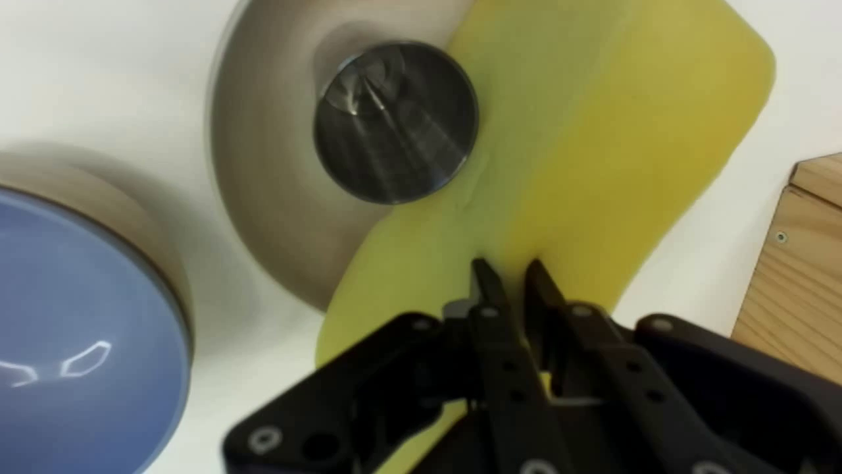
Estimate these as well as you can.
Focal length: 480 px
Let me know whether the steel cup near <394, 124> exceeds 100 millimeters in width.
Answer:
no
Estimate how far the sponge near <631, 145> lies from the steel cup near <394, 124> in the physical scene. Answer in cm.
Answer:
8.0 centimeters
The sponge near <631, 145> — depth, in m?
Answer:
0.145 meters
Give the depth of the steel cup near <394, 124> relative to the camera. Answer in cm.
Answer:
17.5 centimeters
